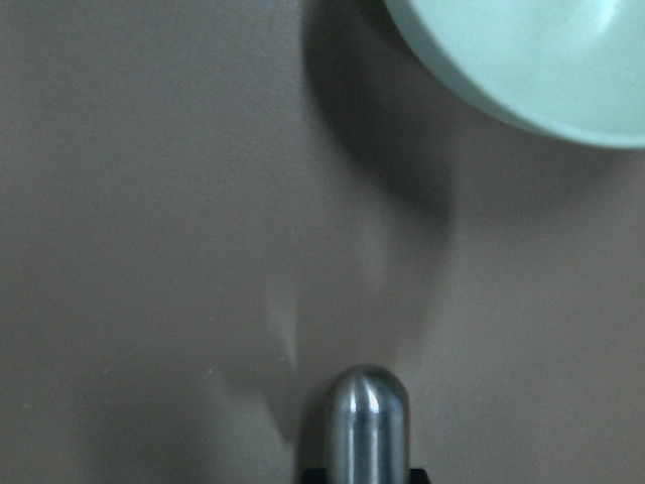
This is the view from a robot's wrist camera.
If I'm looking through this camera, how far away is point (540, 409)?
It's 18.5cm away.
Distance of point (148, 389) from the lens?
Depth: 16.2cm.
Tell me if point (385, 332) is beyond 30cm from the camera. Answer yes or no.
No
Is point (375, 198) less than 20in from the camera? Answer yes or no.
Yes
